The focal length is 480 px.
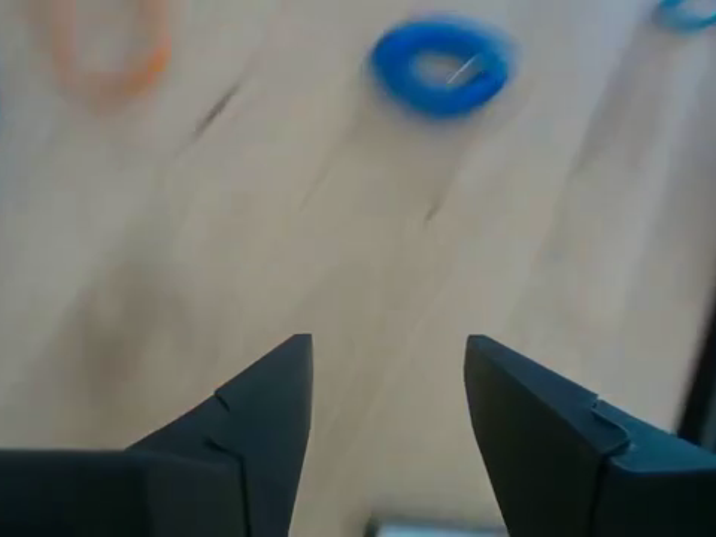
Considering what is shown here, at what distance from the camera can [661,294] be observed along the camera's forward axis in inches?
8.82

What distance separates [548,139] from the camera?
0.711ft

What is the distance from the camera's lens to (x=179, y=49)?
17.1cm

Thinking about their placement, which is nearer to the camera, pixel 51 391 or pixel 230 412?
pixel 230 412

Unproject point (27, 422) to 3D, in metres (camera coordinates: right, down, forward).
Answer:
(-0.098, 0.046, 0.138)

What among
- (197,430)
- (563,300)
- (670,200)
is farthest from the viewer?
(670,200)

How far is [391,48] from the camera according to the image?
0.191 metres

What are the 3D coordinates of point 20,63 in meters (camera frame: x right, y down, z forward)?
(-0.111, -0.067, 0.153)

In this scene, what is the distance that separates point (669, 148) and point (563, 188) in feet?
0.232

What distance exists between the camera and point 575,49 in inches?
9.08

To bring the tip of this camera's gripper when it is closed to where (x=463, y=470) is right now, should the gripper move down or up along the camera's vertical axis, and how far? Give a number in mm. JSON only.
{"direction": "down", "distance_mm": 55}

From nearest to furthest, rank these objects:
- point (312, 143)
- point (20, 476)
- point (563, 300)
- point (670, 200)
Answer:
point (20, 476) → point (312, 143) → point (563, 300) → point (670, 200)

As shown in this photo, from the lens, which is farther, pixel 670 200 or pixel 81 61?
pixel 670 200

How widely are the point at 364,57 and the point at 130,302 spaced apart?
0.129 meters

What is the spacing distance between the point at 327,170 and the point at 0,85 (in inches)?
4.33

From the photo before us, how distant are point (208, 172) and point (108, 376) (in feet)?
0.245

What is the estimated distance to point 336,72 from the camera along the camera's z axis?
18.9cm

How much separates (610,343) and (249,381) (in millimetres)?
183

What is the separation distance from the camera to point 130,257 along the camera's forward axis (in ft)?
0.508

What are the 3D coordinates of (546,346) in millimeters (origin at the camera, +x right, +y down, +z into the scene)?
(77, 32, 199)

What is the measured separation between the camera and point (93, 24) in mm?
163

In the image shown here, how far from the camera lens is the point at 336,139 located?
0.606 feet

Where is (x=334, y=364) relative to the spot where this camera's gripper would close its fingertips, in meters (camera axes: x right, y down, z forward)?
(-0.015, 0.014, 0.061)

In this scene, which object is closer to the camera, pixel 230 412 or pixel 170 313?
pixel 230 412

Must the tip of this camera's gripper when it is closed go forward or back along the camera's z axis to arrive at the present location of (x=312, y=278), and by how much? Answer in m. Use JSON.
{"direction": "forward", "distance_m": 0.063}

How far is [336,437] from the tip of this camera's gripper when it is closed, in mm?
70

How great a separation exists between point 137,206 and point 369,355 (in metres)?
0.095
